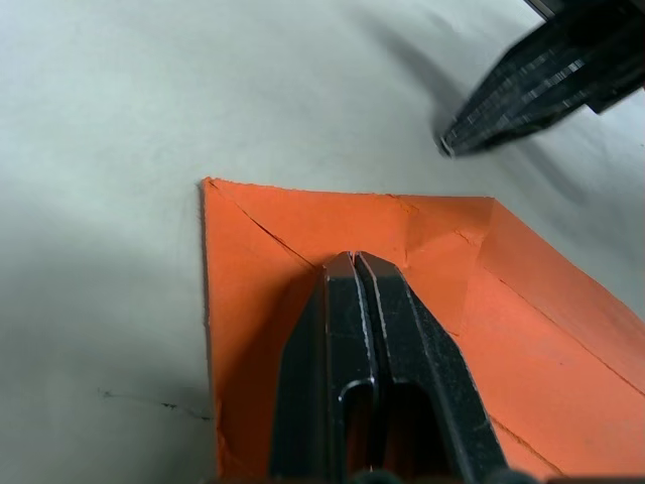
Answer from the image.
hey which is further back, the spot at pixel 350,202 or the spot at pixel 509,415

the spot at pixel 350,202

hey which is further back, the spot at pixel 154,387 or the spot at pixel 155,108

the spot at pixel 155,108

hey which is further back, the spot at pixel 471,172 or the spot at pixel 574,416

the spot at pixel 471,172

In this picture, how far from the camera is the spot at pixel 115,277 in cm?

about 8.1 cm

Let me check the distance from the spot at pixel 154,387 to the spot at pixel 115,277. [cm]

about 2.4 cm

